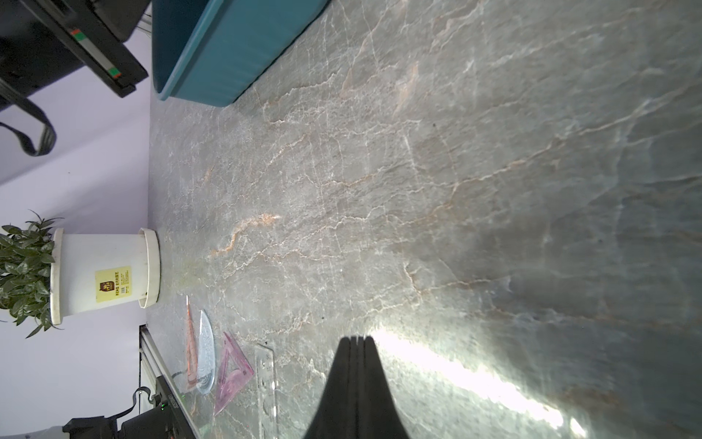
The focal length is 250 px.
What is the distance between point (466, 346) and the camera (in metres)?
0.12

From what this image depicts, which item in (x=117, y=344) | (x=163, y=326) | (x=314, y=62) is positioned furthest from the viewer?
(x=117, y=344)

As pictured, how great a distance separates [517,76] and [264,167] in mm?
206

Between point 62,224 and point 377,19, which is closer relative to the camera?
point 377,19

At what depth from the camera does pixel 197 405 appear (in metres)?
0.35

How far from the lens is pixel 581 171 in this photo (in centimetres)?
9.4

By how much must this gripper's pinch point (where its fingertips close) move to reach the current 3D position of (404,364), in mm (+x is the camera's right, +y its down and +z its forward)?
(29, 30, 45)

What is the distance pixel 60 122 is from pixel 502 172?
2.754 ft

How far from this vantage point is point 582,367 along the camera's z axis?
9.3cm

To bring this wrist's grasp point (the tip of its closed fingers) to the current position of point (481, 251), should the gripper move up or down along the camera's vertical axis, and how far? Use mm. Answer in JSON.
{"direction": "up", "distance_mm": 34}

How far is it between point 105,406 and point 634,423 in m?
0.97

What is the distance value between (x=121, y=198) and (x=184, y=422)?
49.9cm

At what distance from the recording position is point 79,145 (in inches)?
21.85

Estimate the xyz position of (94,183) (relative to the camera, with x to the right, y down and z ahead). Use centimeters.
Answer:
(-60.0, -6.4, 57.2)

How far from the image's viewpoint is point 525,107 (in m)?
0.11

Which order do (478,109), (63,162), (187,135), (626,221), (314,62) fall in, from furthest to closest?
(63,162) → (187,135) → (314,62) → (478,109) → (626,221)

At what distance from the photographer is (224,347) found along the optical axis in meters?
0.30

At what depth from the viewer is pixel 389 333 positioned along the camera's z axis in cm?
14.7

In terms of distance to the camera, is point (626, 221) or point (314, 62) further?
point (314, 62)

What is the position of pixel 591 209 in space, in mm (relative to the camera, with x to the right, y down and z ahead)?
(90, -1, 92)

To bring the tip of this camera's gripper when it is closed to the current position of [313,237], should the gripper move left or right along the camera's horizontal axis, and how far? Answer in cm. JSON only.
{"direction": "left", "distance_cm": 3.1}

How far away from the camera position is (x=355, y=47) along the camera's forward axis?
6.59 inches

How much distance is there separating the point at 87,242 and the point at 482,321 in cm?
66.9

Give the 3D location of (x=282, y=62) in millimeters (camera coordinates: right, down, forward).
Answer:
(-63, -127, 221)

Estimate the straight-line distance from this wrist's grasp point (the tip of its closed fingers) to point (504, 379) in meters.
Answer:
0.07

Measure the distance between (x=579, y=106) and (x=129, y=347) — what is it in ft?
3.04
